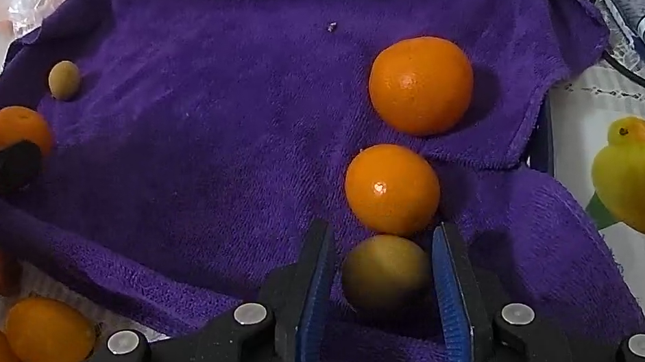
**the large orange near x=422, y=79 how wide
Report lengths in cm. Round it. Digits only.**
4

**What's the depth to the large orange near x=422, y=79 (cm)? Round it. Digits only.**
16

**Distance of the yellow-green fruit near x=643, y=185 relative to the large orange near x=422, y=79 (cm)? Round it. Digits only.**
11

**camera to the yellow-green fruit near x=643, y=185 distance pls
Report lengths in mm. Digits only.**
155

